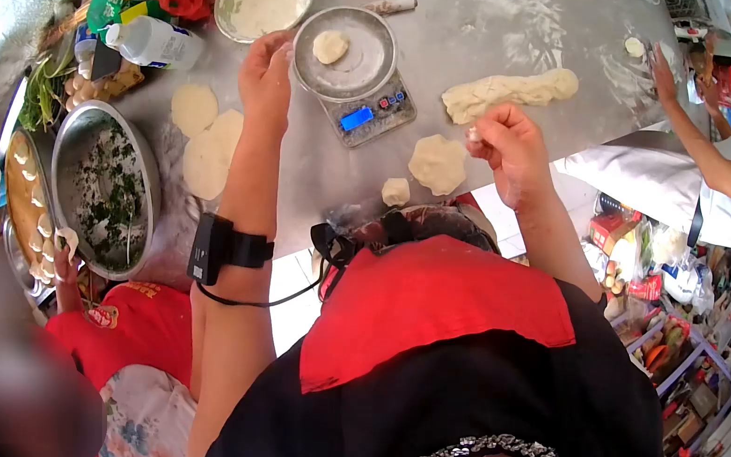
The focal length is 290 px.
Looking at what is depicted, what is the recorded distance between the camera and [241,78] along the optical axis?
0.267 metres

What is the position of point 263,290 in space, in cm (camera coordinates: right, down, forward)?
(-12.2, 7.4, 32.3)

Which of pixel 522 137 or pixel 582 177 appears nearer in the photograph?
pixel 522 137

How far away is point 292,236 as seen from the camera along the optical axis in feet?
1.761

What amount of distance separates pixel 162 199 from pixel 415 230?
20.78 inches

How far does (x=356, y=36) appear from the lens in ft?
1.207

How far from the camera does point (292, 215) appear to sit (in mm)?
535

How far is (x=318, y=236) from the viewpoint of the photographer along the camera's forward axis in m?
0.462

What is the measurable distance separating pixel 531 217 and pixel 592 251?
5.721ft

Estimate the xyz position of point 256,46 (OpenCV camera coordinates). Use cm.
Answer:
(-12.6, -20.4, 26.0)

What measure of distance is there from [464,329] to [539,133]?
0.733ft

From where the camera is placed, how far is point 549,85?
1.344 feet

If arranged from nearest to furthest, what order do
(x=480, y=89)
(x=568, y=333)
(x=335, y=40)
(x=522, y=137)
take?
1. (x=568, y=333)
2. (x=522, y=137)
3. (x=335, y=40)
4. (x=480, y=89)

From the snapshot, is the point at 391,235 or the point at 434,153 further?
the point at 434,153

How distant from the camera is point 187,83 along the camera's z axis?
42.3 centimetres

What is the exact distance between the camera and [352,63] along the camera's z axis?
15.26 inches

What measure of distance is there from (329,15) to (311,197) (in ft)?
1.115

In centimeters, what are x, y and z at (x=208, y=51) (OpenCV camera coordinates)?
(-29.7, -32.4, 40.3)

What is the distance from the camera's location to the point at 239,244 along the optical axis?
0.281 m

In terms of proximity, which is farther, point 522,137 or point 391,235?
point 391,235

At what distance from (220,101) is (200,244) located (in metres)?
0.338

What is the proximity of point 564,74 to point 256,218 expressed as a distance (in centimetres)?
59.3

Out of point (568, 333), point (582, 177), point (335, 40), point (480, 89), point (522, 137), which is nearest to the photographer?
point (568, 333)
